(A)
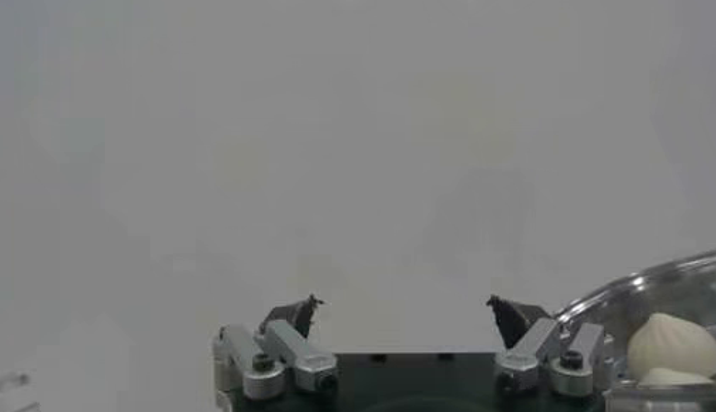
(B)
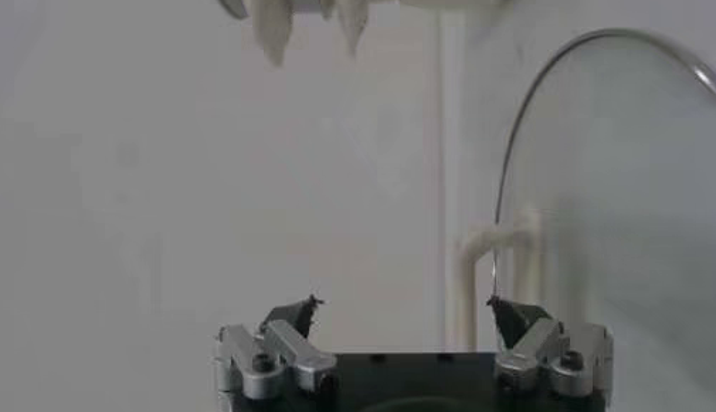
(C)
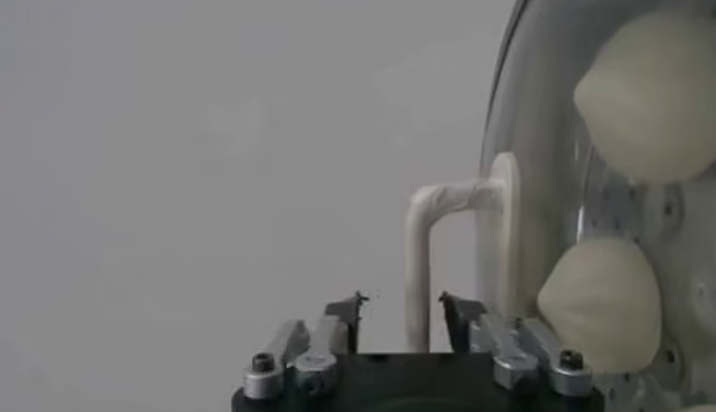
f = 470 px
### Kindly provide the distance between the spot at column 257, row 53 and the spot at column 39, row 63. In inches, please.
Approx. 9.3 in

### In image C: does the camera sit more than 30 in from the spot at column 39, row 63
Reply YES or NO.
NO

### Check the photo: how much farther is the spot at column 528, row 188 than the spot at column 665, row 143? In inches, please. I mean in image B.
Approx. 5.8 in

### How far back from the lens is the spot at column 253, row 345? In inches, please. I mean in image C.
Approx. 20.0 in

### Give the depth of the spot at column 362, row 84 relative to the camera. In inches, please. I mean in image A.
Approx. 26.5 in

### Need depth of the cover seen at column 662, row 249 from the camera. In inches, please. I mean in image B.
Approx. 7.4 in

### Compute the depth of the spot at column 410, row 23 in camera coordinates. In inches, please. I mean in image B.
Approx. 25.4 in

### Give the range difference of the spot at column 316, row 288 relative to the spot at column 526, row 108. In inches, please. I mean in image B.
Approx. 12.6 in

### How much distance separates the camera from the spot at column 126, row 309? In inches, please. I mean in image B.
Approx. 24.8 in

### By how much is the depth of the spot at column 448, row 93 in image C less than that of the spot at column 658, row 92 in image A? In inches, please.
5.4 in

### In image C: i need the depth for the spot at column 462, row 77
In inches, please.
Approx. 20.1 in

